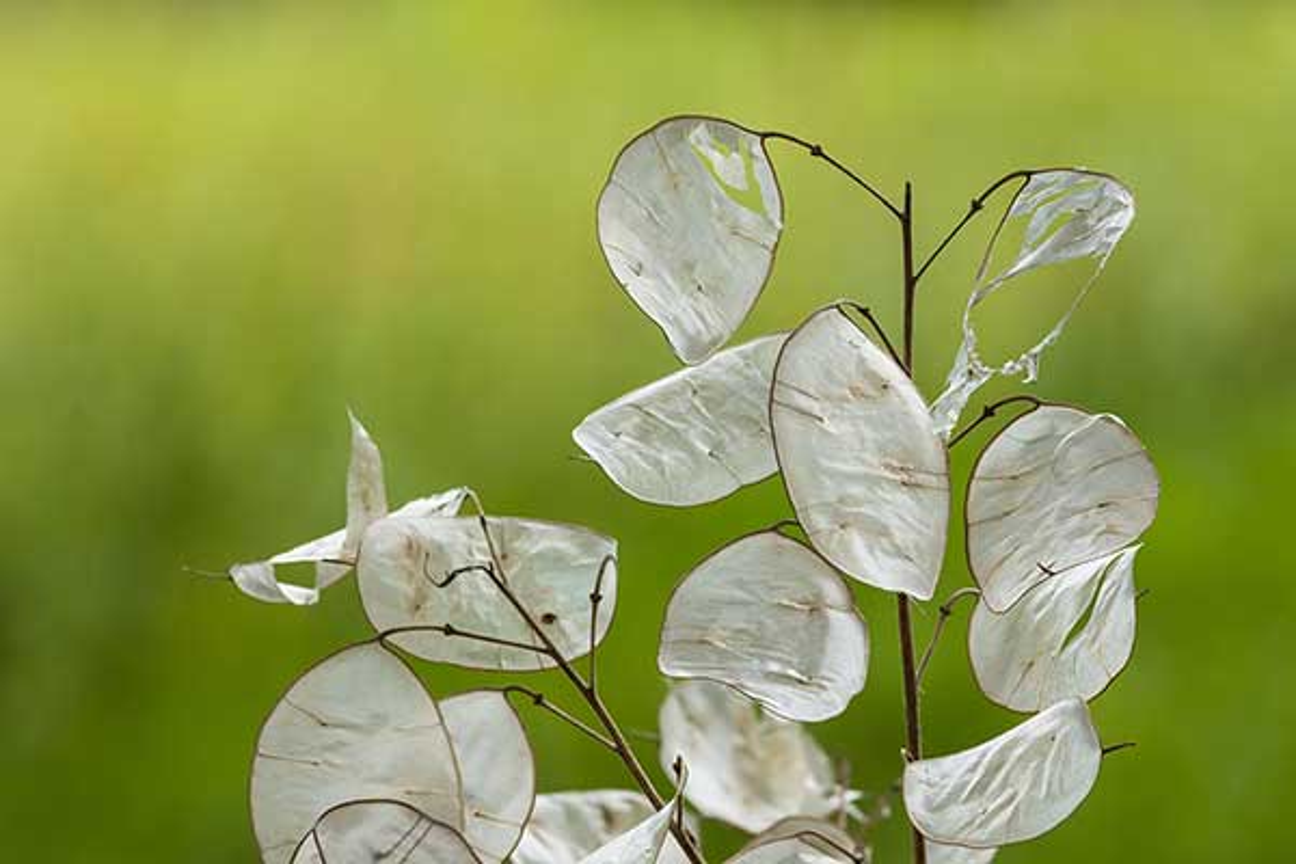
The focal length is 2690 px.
the white seed pod seen at (860,456) depth from viewpoint: 14.9 inches
camera-to-branch seen at (461,636) distance: 15.8 inches
the branching stem seen at (837,165) depth: 15.8 inches
the white seed pod seen at (860,456) width (real): 0.9 inches
the white seed pod seen at (860,456) major axis length: 1.7 inches
